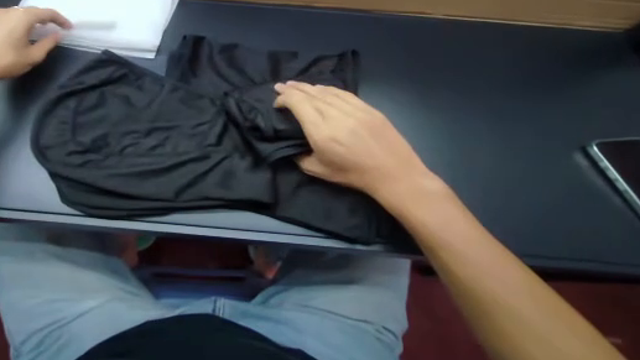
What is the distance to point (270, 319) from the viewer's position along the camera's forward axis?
543 mm

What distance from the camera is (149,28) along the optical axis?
0.405 meters

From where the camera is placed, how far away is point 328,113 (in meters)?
0.362

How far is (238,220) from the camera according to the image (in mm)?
403

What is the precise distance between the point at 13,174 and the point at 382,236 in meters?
0.379

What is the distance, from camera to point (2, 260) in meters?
0.477

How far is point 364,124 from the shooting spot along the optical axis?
1.227 ft

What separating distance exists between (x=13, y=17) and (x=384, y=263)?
1.846 ft

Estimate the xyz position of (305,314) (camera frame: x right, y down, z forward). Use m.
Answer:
(-0.026, 0.189, 0.559)

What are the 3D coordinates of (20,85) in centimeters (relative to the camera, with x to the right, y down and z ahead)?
(-35.1, -12.9, 39.0)

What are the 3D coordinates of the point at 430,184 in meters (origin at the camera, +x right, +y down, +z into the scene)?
(0.086, 0.000, 0.385)

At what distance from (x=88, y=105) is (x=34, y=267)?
0.888 feet

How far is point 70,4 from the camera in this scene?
0.379 meters

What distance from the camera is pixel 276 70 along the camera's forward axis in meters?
0.449

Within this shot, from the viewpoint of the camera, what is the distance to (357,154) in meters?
0.363
